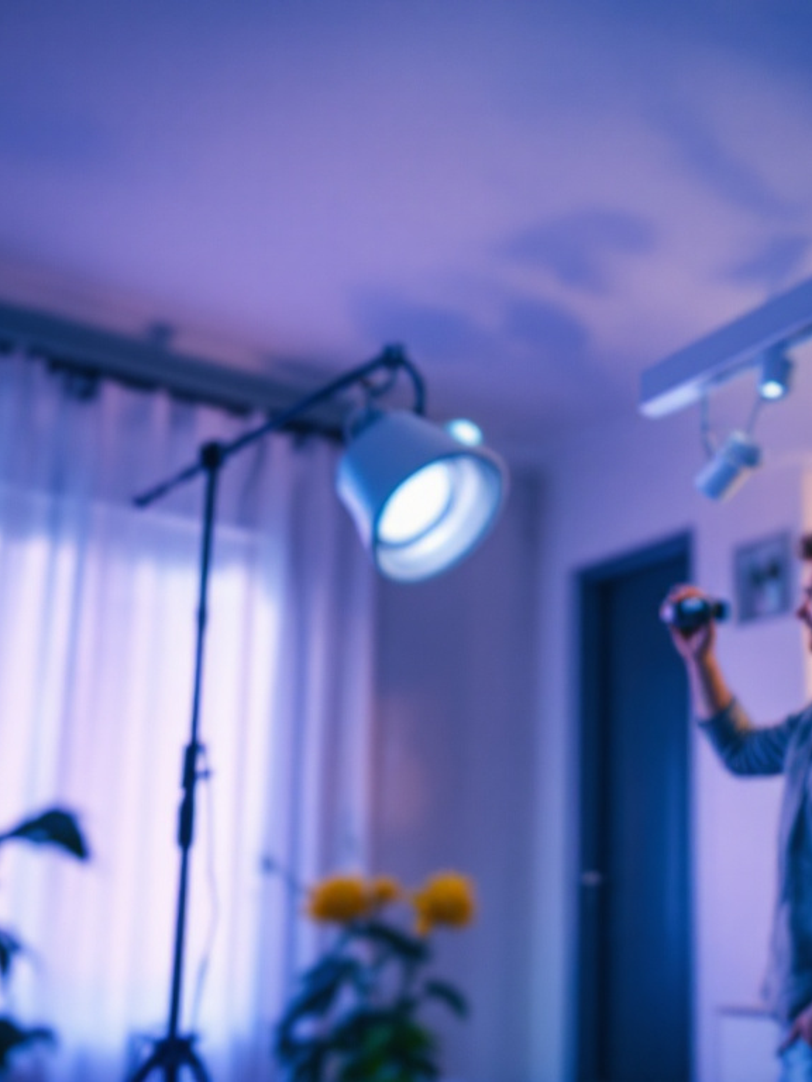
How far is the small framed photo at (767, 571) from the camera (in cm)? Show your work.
Opposite edges: (764, 537), (764, 620)
True size ≈ 28.4 cm
Size in pixels = 620 − 537 = 83 px
Focal length ≈ 1370 px
Depth = focal length × true size / size in pixels = 1370 × 28.4 / 83 = 468.8 cm
